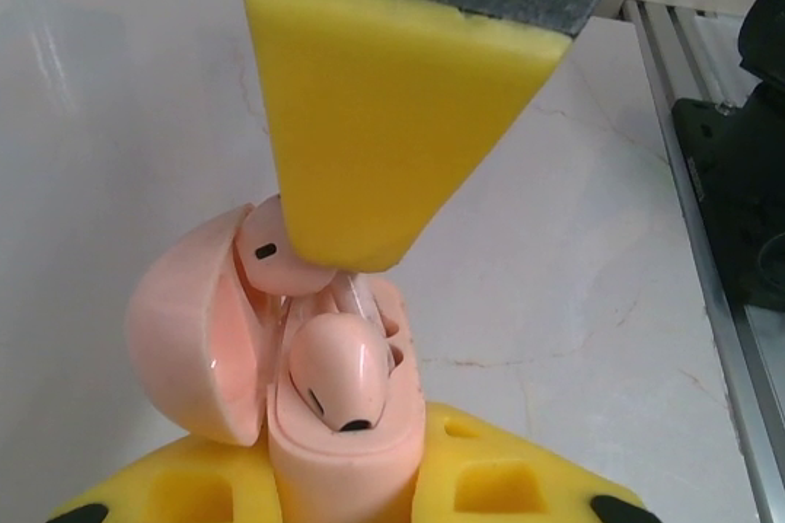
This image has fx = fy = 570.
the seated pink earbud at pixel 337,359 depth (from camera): 2.9 inches
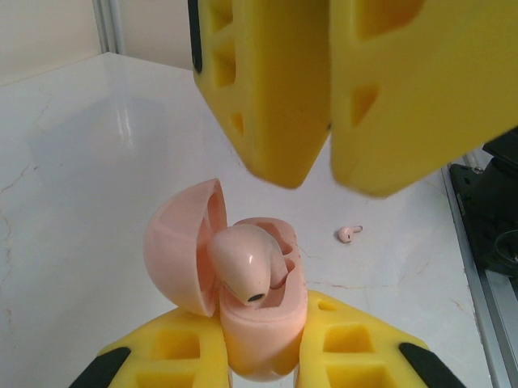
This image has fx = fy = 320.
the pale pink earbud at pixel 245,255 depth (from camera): 2.5 inches
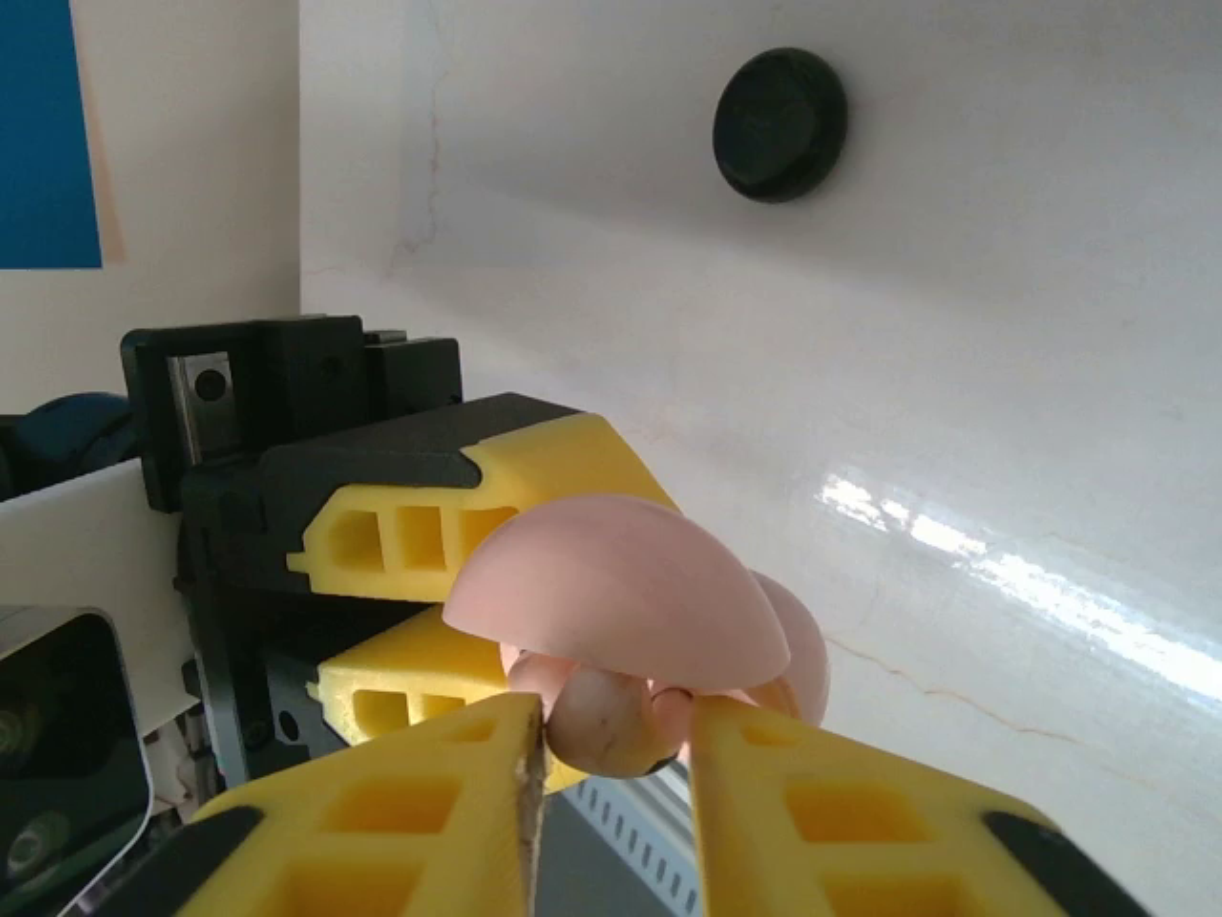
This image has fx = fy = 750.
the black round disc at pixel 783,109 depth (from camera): 9.6 inches
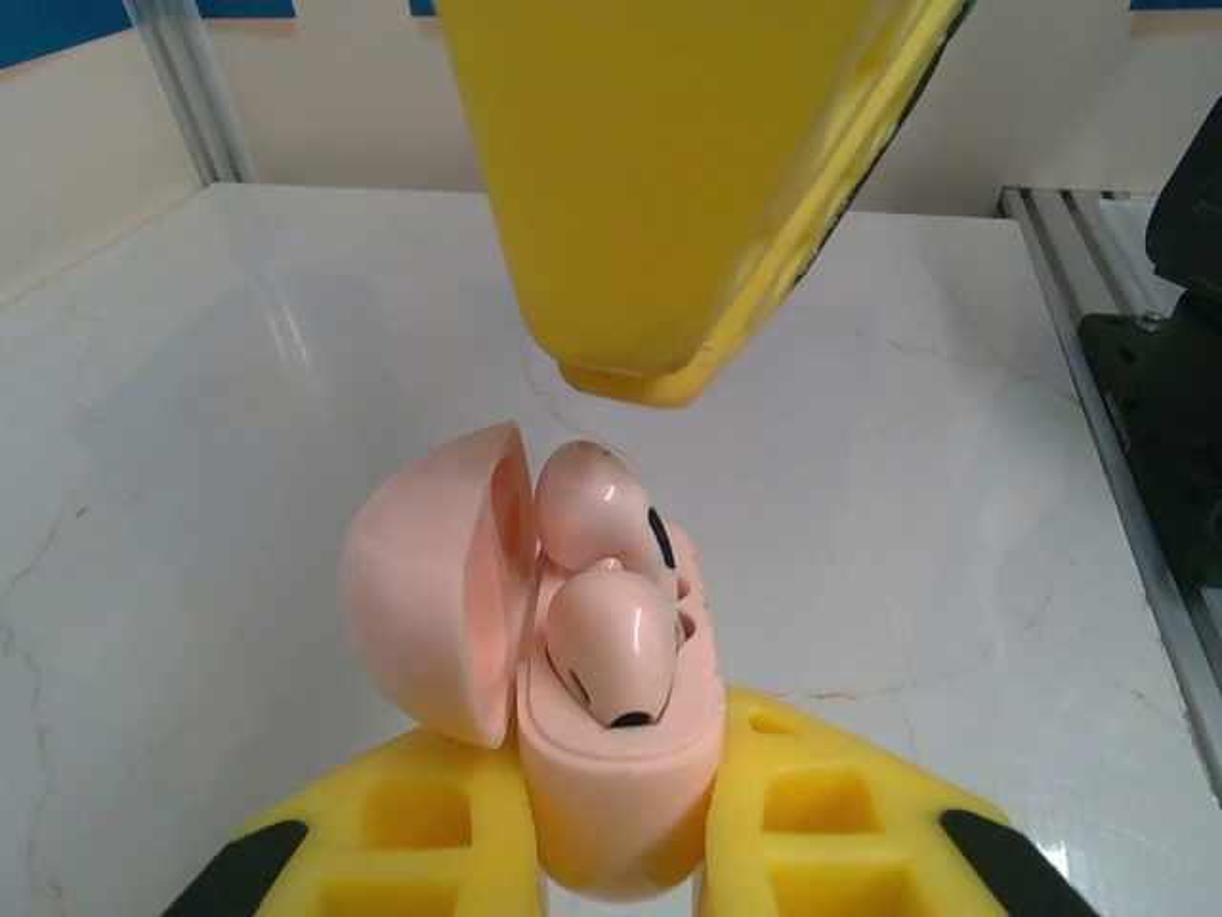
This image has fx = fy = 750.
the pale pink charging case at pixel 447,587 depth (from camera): 2.6 inches
